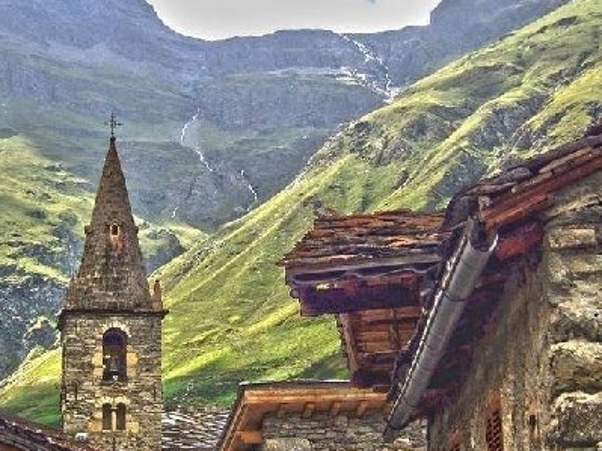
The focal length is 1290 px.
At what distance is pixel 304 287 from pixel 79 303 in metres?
32.2

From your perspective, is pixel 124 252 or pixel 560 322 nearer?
pixel 560 322

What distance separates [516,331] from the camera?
879cm

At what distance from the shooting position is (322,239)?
11.8 m

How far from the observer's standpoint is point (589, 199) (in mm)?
7779

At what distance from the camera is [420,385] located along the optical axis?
10495 mm

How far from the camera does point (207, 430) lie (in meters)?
38.5

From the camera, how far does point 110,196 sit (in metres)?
45.3

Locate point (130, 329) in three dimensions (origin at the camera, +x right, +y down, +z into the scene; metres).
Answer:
(-5.72, 3.49, 43.01)

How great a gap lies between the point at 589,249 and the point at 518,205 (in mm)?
504

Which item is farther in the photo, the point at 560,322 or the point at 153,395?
the point at 153,395

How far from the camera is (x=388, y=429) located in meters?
13.1

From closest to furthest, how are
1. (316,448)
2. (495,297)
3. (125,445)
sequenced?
(495,297) → (316,448) → (125,445)

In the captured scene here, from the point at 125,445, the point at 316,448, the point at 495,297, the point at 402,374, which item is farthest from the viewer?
the point at 125,445

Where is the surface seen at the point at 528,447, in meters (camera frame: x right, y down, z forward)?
(1.46, 1.43, 8.40)

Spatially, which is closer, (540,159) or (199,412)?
(540,159)

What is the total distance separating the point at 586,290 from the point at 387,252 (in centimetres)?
397

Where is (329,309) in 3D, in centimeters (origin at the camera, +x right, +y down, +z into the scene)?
(27, 79, 1212)

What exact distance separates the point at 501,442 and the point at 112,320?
113 feet

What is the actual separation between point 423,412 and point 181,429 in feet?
89.9

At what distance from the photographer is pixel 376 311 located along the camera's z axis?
12.4 metres

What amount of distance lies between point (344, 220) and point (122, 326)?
31.7 meters

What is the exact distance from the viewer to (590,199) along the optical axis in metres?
7.78
